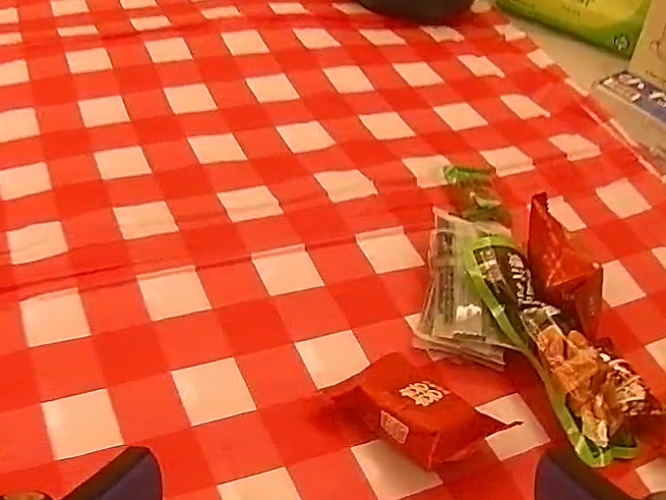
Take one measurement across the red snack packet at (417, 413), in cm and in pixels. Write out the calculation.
True size ≈ 3.0 cm
Endpoints: (396, 446), (438, 383)
Size in the image = sqrt((438 - 396)^2 + (446 - 383)^2) = 76 px
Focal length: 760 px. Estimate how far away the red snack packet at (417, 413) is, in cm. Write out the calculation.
Distance = focal length * true size / size in the image = 760 * 3.0 / 76 = 30.0 cm
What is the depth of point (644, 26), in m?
0.562
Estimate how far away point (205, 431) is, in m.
0.292
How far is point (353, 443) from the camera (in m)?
0.299
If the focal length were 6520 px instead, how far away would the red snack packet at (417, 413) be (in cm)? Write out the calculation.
Distance = focal length * true size / size in the image = 6520 * 3.0 / 76 = 257.4 cm
